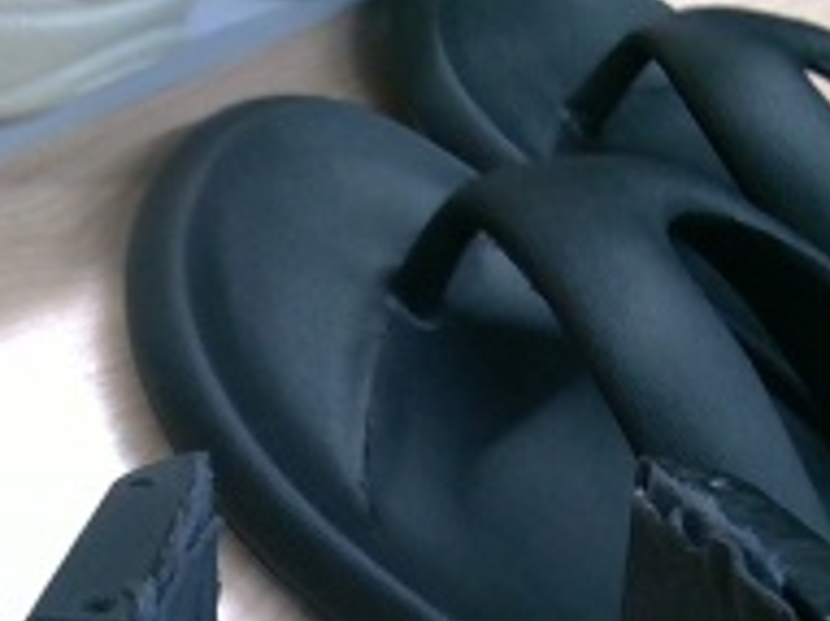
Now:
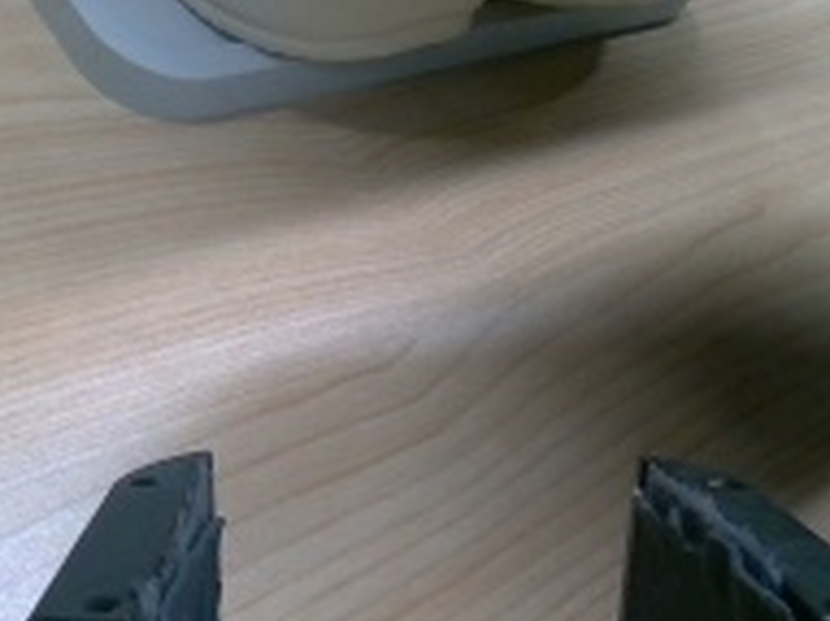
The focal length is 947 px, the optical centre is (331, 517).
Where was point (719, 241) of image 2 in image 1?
hidden
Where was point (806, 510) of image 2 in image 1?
hidden
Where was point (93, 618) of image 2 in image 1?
on the gripper
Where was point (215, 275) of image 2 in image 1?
out of view
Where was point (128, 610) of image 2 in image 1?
on the gripper
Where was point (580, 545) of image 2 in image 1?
out of view
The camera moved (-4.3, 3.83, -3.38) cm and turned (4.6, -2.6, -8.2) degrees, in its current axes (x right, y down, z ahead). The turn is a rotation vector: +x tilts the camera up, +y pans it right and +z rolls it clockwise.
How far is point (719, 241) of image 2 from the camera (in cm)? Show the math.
In image 1: hidden, so can't triangulate
Estimated depth ≈ 28.3 cm
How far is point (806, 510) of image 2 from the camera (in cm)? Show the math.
In image 1: hidden, so can't triangulate
Estimated depth ≈ 24.9 cm
